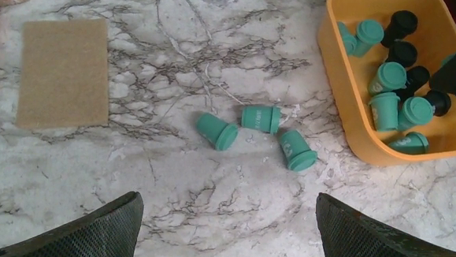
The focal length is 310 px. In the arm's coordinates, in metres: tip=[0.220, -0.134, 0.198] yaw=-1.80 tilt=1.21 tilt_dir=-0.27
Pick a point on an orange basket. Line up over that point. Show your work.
Orange basket: at (454, 133)
Spot straight below the gripper: (205, 236)
Gap right in the picture ≈ 0.311 m
Gap up in the picture ≈ 0.128 m
Picture right, in the arm's axes = (cos(yaw), sin(yaw)) = (cos(-1.80), sin(-1.80)) = (-0.227, -0.974)
Picture up, in the arm's axes = (-sin(yaw), cos(yaw)) = (0.974, -0.227)
Move = gap right × picture right + gap up × picture up = 0.311 × (-0.227, -0.974) + 0.128 × (0.974, -0.227) = (0.054, -0.332) m
Target = tip + move = (0.220, -0.134) + (0.054, -0.332) = (0.274, -0.466) m
Distance to move = √(0.054² + (-0.332)²) = 0.336 m
Lined up before the move (within 0.02 m)? 0.336 ≥ 0.02, so no
